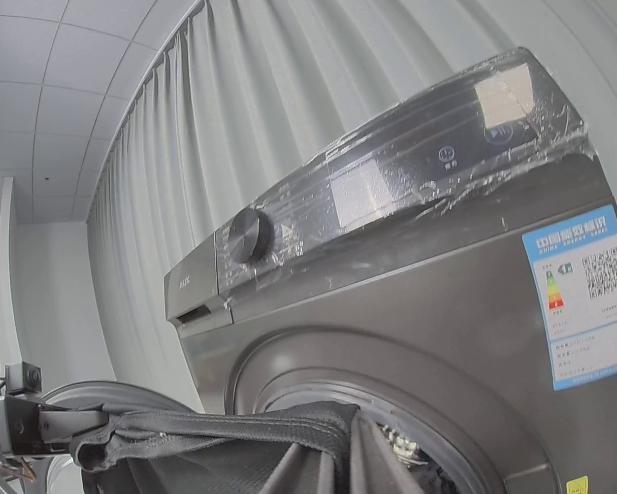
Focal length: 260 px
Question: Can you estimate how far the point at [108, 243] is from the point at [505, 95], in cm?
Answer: 325.3 centimeters

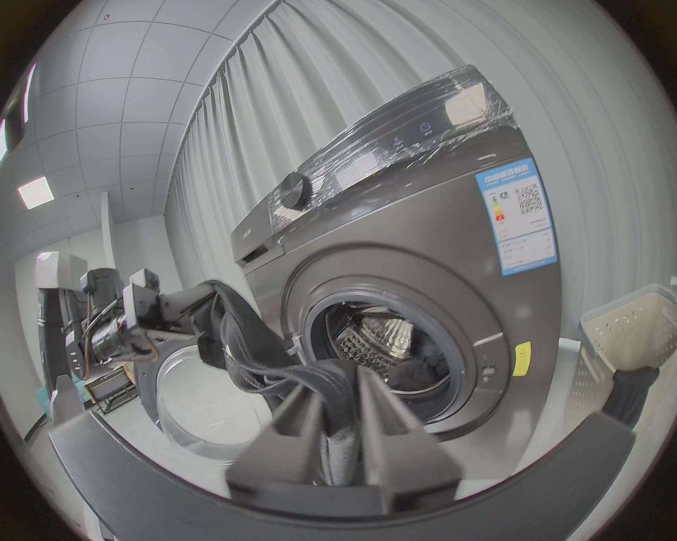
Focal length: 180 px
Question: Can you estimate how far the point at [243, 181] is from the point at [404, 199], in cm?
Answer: 131.1 centimeters

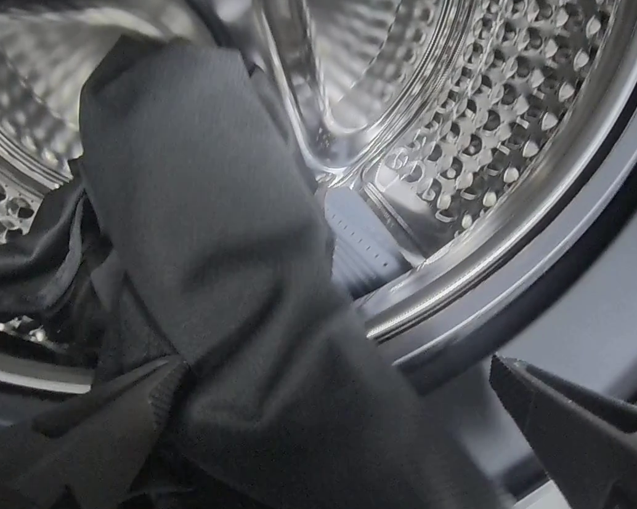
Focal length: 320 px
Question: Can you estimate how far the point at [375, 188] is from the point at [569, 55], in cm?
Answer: 21.3 centimeters

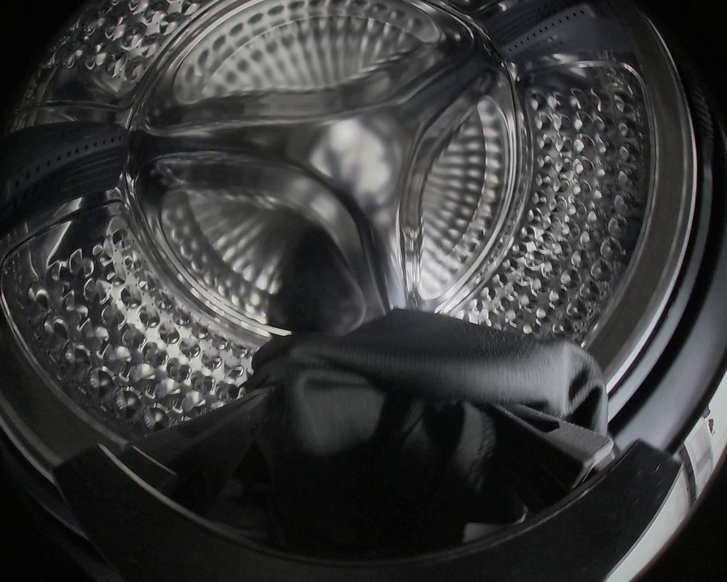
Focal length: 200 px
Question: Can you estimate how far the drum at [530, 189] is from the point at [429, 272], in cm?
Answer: 19.6 centimeters

